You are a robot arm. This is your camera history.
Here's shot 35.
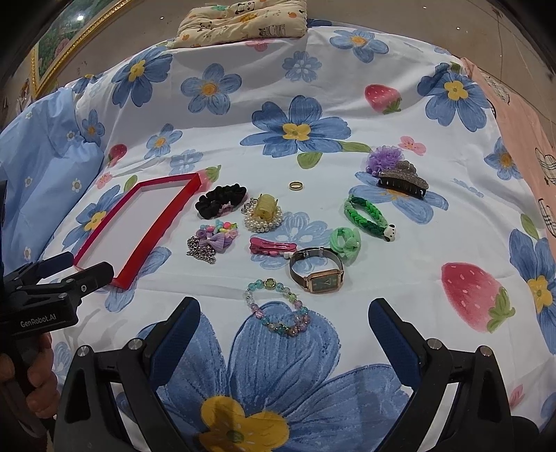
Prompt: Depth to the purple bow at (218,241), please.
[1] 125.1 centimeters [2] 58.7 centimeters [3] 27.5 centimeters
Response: 3

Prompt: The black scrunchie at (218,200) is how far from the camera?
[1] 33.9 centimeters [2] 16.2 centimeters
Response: 1

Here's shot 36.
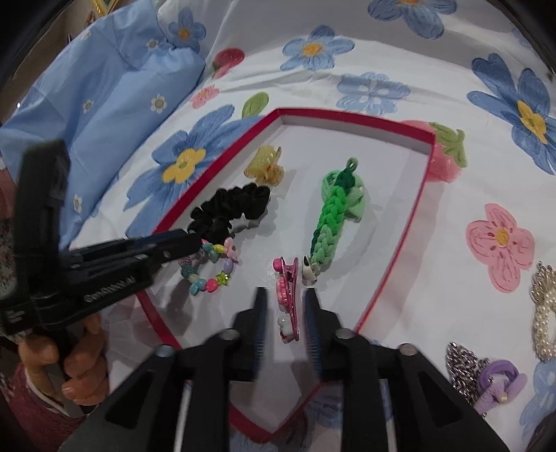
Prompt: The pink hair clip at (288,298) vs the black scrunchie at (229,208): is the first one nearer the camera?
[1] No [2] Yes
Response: 2

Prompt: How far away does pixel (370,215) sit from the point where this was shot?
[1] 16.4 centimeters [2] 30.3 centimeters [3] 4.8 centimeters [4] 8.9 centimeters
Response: 1

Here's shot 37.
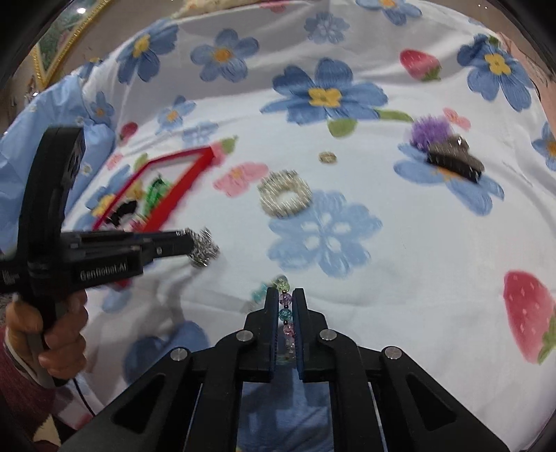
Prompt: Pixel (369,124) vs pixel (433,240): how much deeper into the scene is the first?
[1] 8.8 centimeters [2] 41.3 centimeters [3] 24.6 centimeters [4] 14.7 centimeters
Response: 4

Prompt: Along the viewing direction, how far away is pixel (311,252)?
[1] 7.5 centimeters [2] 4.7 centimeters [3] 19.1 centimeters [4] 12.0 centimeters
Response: 3

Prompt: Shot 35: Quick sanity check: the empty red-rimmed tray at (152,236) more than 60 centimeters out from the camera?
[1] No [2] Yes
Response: 1

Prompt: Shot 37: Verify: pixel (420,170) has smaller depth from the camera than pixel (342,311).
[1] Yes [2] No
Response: 2

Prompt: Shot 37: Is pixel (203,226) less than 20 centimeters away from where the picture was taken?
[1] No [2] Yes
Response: 1

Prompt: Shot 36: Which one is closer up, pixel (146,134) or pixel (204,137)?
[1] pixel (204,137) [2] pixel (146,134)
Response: 1

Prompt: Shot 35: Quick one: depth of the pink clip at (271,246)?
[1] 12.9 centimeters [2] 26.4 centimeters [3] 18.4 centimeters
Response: 2

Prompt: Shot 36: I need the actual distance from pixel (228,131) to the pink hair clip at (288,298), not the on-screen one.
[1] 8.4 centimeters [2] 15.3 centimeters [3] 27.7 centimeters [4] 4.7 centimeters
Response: 3

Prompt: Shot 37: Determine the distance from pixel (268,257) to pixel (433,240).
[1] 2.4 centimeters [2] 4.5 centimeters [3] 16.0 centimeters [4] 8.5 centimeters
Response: 3

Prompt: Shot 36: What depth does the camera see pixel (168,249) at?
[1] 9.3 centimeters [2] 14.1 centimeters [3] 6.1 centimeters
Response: 2

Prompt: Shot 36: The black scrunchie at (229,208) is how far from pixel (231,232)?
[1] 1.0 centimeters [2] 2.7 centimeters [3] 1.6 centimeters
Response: 2

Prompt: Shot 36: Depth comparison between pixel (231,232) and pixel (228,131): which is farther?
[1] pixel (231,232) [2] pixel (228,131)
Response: 2

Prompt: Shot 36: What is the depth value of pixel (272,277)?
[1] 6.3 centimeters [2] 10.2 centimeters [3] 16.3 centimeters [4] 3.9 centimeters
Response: 3

